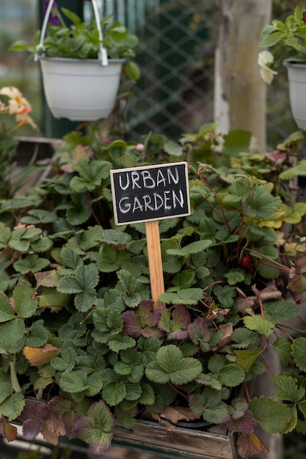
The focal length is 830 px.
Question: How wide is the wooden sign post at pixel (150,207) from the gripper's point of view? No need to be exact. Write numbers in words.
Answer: ninety-four millimetres

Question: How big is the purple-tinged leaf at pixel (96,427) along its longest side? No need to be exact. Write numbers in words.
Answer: sixty-one millimetres

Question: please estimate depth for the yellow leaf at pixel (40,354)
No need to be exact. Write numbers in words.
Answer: one thousand twenty-three millimetres

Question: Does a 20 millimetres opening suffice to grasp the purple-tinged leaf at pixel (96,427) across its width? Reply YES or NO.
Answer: NO

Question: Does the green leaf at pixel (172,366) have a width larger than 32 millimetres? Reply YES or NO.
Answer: YES

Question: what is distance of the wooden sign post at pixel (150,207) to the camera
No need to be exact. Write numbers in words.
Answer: one thousand forty-five millimetres

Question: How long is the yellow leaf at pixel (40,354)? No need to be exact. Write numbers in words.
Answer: forty-four millimetres

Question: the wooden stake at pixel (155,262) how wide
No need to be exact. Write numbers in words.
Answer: sixteen millimetres

